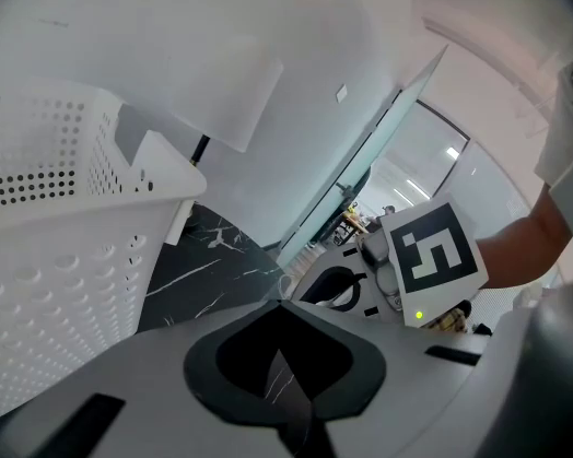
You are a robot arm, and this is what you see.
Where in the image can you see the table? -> (201,257)
